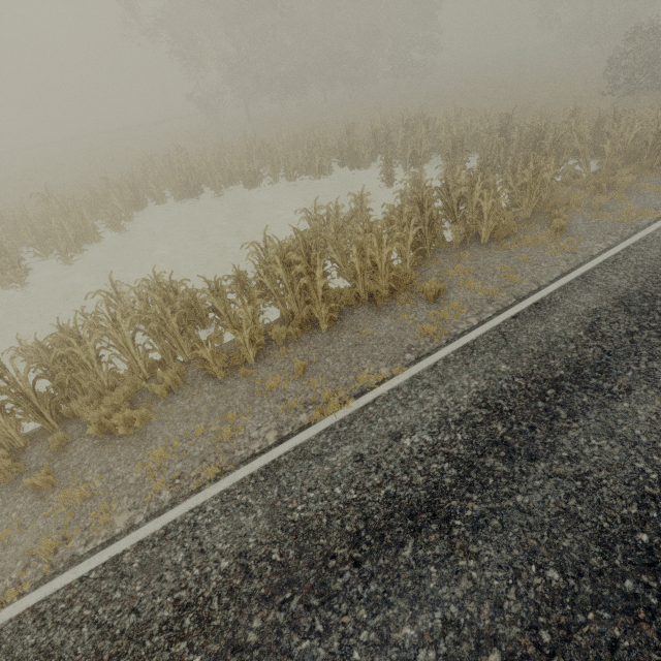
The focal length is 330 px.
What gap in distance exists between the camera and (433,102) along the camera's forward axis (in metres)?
28.5

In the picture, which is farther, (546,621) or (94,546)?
(94,546)

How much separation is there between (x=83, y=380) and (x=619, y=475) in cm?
896

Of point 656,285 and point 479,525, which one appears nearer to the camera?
point 479,525

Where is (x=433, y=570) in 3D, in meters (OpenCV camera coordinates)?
(1.13, 2.63, 3.62)

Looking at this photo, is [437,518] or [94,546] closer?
[437,518]

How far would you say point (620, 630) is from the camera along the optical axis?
3086mm

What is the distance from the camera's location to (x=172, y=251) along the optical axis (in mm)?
13758

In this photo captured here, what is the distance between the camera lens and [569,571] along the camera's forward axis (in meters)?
3.46

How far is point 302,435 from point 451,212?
8.16 meters

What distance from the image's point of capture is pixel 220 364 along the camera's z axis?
6488mm

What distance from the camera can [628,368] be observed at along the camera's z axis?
17.4 ft

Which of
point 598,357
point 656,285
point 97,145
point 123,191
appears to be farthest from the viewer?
point 97,145

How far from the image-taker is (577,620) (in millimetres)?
3176

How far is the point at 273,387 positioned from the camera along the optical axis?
6254 mm

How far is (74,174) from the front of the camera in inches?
958

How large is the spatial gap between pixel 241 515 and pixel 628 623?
13.8 feet

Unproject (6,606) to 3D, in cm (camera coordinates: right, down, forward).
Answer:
(-392, 334, 400)

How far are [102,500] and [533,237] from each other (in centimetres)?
1134

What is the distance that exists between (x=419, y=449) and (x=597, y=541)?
2079 mm

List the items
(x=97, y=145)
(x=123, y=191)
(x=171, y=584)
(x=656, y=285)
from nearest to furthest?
(x=171, y=584), (x=656, y=285), (x=123, y=191), (x=97, y=145)

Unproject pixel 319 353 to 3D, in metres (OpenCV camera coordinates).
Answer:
(-0.22, 0.48, 6.85)
